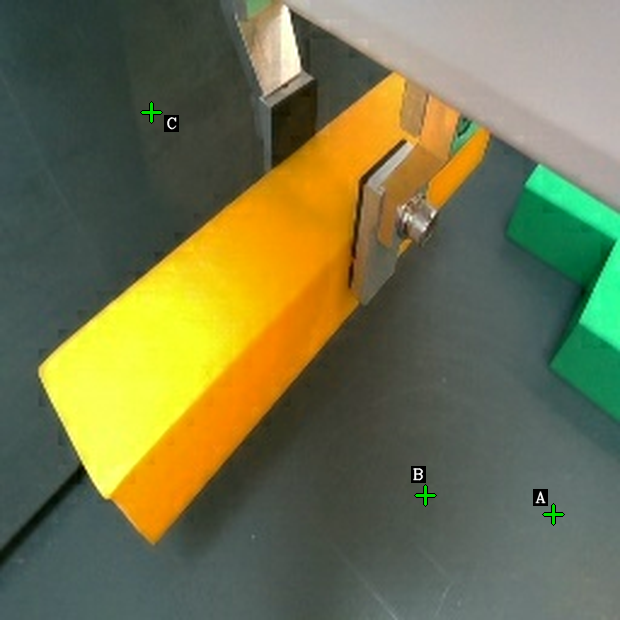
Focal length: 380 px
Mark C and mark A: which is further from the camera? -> mark C
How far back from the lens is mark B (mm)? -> approx. 166 millimetres
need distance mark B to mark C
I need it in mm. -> approx. 186 millimetres
